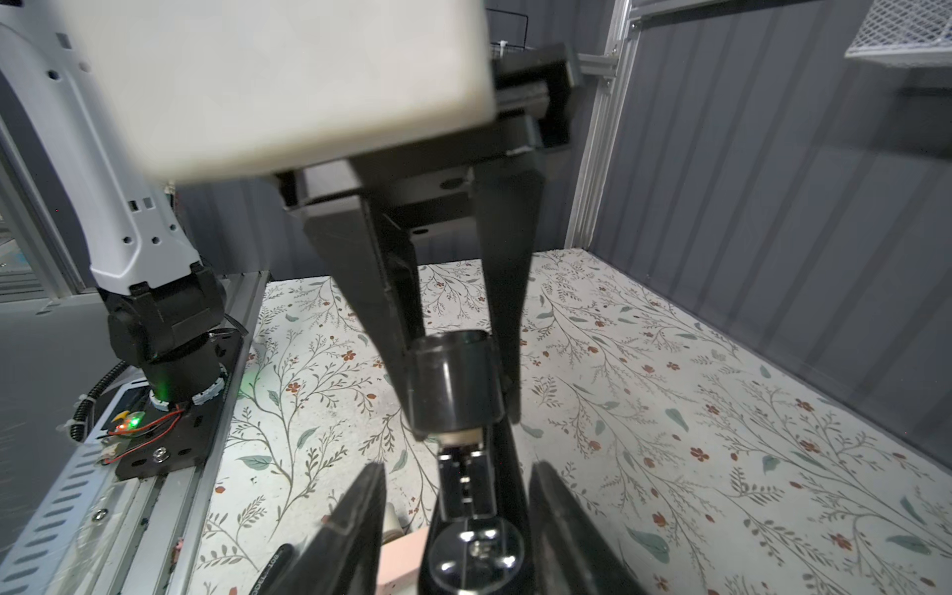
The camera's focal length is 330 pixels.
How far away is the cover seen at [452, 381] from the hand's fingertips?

Distance is 2.8 cm.

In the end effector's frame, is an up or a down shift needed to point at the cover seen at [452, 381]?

Move the gripper up.

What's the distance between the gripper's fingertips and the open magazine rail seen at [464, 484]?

Estimated at 1.4 cm.

